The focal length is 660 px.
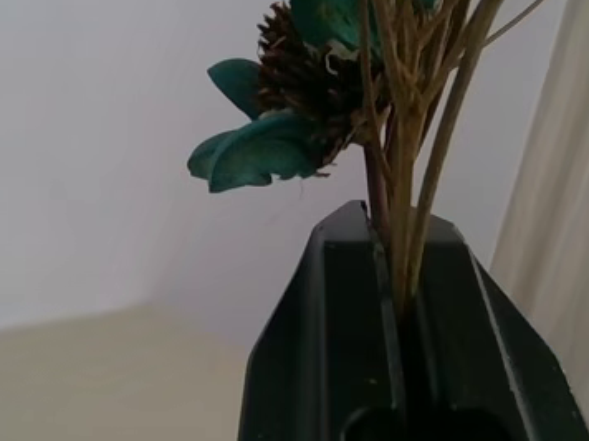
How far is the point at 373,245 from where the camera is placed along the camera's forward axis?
0.249ft

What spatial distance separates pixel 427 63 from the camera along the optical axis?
8.5 centimetres

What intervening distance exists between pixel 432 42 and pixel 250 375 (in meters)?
0.046

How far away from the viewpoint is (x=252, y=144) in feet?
0.318

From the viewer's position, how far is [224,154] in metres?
0.097

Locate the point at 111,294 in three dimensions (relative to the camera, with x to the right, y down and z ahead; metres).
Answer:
(-0.237, 0.095, 0.860)

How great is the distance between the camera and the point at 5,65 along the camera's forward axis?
616 millimetres

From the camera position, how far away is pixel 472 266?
2.89 inches

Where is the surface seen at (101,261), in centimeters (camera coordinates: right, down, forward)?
(-24.0, 5.1, 82.6)

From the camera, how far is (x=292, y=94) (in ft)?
0.325

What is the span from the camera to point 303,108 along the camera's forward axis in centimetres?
9.8

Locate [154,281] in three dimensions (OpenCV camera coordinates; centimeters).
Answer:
(-19.6, 8.5, 93.2)

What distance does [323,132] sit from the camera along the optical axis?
97mm
